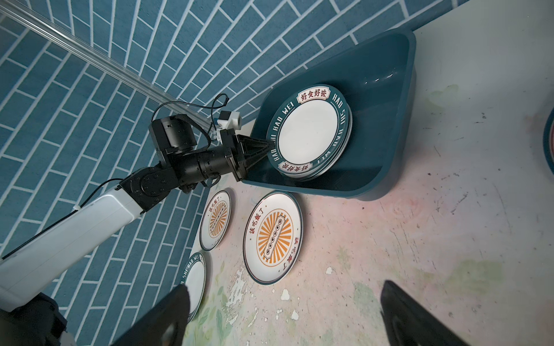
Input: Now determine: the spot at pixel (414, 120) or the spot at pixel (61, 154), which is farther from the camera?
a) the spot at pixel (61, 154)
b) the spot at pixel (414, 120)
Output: a
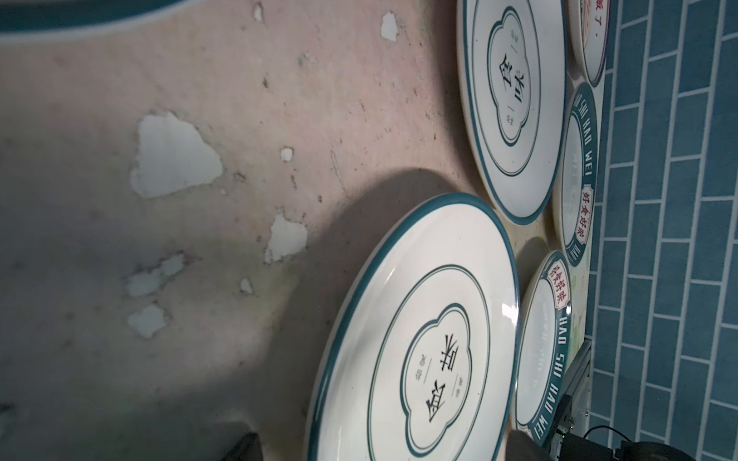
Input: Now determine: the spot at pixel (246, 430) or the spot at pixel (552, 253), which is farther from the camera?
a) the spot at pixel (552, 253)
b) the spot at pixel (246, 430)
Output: a
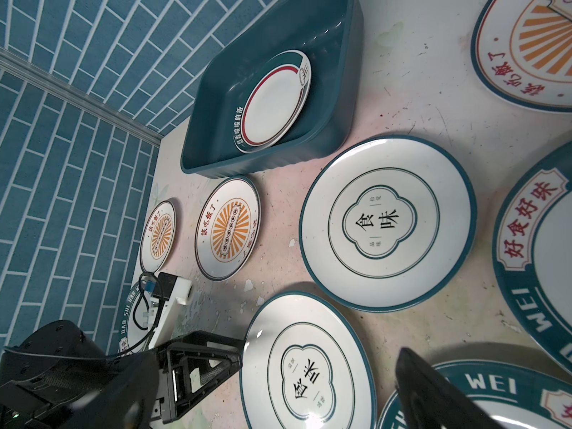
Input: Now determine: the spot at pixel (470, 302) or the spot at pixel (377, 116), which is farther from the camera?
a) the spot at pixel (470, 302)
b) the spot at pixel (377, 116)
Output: b
